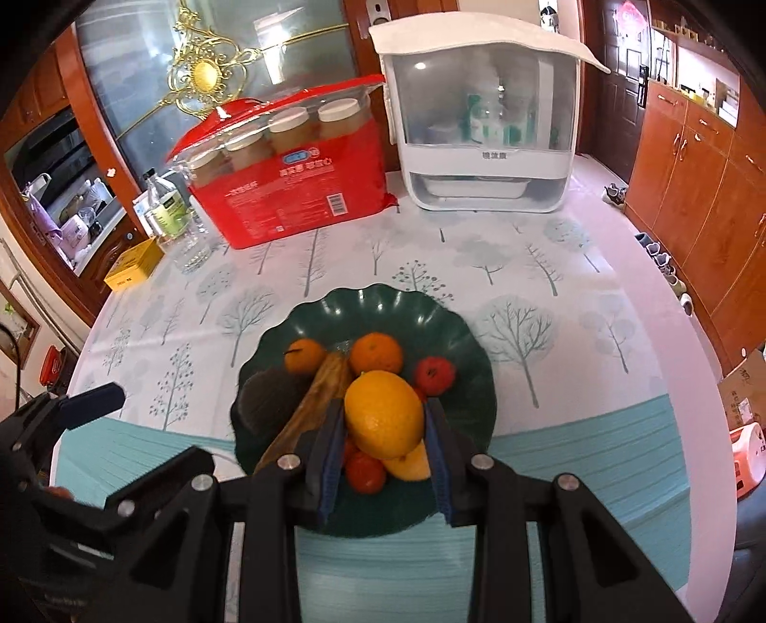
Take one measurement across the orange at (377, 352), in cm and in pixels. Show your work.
Physical size ≈ 4.5 cm
Edge pixels: (350, 354), (402, 352)
Apparent size = sqrt((402 - 350)^2 + (354 - 352)^2) = 52 px
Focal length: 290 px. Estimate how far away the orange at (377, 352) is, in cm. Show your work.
Depth = focal length * physical size / apparent size = 290 * 4.5 / 52 = 25.1 cm
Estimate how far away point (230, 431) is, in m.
0.264
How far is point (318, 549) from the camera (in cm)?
18.9
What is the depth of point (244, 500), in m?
0.065
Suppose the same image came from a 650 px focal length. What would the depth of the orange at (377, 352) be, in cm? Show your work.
Depth = focal length * physical size / apparent size = 650 * 4.5 / 52 = 56.2 cm
